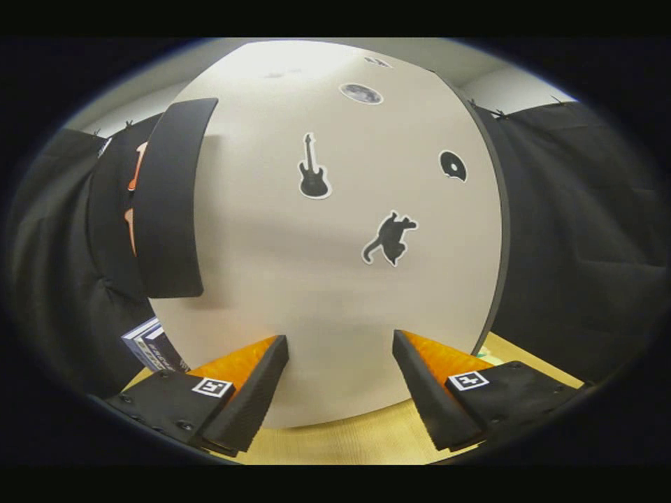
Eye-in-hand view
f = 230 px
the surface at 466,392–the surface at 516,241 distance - 41.1 inches.
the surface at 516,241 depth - 30.6 inches.
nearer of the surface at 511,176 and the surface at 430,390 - The surface at 430,390.
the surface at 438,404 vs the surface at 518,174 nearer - The surface at 438,404.
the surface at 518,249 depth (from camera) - 30.5 inches.
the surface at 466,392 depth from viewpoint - 2.4 inches.
